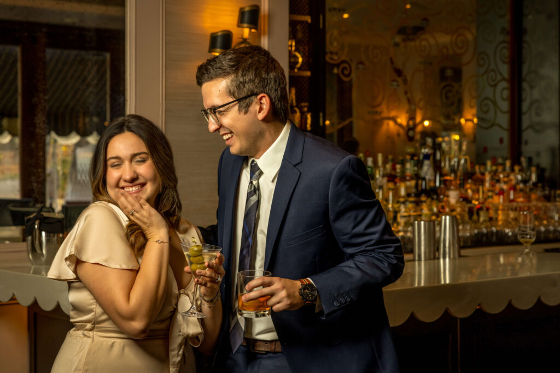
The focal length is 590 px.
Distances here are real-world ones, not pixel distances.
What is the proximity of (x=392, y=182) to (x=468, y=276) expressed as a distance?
1735 millimetres

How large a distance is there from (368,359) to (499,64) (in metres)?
4.30

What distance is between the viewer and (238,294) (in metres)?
1.62

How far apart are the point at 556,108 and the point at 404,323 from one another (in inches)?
146

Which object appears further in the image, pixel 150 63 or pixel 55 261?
pixel 150 63

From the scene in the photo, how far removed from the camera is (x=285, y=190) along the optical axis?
69.9 inches

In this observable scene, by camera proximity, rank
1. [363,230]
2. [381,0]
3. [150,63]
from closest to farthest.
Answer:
[363,230]
[150,63]
[381,0]

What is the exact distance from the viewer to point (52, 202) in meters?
3.97

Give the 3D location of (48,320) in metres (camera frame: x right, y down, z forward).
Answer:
(-1.22, 0.71, 3.12)

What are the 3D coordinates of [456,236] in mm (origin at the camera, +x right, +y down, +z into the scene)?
(1067, 301, 3586)

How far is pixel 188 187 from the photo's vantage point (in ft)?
13.5

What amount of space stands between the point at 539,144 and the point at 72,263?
16.3ft

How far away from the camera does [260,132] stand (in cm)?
186

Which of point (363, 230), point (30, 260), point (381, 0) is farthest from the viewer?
point (381, 0)

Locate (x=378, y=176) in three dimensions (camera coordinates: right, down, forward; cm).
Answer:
(76, -8, 455)

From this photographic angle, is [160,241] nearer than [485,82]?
Yes

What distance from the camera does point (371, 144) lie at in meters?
4.80

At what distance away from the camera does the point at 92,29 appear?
4004 mm

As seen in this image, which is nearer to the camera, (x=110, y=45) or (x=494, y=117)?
(x=110, y=45)

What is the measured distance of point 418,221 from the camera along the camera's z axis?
3.46 m

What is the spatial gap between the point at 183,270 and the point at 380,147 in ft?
10.4

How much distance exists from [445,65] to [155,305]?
4.03 m

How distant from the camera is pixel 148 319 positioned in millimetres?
1701
